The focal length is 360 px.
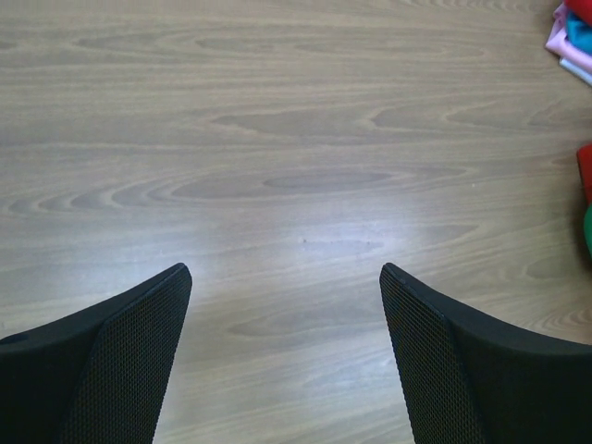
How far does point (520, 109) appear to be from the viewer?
1.643ft

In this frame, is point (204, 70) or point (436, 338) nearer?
point (436, 338)

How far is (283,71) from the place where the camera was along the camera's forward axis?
0.421m

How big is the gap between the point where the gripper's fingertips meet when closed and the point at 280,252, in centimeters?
23.7

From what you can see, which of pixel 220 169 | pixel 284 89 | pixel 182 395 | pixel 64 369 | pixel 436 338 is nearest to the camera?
pixel 64 369

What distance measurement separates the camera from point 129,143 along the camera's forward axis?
0.366 meters

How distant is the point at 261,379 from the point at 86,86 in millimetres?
345

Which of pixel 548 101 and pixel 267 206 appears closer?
pixel 267 206

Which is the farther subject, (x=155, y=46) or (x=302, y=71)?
(x=302, y=71)

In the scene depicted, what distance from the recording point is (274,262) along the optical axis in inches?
15.06

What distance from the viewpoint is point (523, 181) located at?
481 millimetres

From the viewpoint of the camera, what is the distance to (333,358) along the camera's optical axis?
38.1cm

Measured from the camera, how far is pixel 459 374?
0.079 metres

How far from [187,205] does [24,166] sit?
0.153 metres

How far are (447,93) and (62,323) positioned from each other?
1.650 ft

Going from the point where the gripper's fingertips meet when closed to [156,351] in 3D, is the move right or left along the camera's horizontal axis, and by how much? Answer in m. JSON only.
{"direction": "left", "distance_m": 0.039}

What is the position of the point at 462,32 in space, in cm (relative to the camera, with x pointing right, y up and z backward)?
(22.7, 26.9, -49.7)

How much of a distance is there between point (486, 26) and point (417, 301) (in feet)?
1.831

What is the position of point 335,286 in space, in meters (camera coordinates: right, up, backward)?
(0.040, -0.065, -0.395)

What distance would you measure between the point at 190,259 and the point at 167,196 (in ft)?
0.223

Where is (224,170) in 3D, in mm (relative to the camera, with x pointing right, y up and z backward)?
(-79, 59, -385)

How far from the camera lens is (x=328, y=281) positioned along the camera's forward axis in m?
0.394

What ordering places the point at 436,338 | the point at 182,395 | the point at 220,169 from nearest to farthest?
1. the point at 436,338
2. the point at 182,395
3. the point at 220,169

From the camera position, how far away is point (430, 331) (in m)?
0.095

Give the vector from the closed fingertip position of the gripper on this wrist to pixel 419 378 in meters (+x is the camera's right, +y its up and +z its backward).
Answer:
(0.041, -0.025, 0.045)

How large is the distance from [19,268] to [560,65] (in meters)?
0.730

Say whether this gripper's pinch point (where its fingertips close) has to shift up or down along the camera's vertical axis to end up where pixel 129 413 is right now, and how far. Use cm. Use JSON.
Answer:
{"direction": "down", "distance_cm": 3.2}
